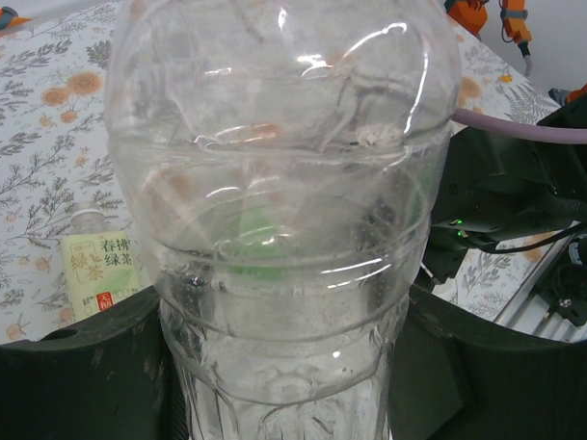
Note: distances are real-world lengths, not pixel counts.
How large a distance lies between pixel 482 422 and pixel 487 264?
488mm

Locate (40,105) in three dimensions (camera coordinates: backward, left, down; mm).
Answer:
(-467, 323, -146)

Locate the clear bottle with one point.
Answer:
(284, 176)

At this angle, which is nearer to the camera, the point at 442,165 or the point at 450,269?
the point at 442,165

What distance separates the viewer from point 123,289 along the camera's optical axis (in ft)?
1.14

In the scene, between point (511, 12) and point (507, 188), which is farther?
point (511, 12)

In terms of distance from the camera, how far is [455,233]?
1.021ft

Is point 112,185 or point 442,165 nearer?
point 442,165

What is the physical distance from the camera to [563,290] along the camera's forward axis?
1.596ft

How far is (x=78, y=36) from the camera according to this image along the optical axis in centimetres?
52.5

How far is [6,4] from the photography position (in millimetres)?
513

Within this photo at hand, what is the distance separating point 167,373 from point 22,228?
401 mm

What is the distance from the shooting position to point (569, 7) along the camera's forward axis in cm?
63.6

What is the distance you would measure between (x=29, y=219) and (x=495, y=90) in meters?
0.72

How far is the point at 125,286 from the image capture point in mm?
352

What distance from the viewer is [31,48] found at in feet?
1.64

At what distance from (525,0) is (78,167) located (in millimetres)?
782

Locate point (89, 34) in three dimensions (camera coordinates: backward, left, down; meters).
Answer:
(-0.530, 0.295, -0.269)
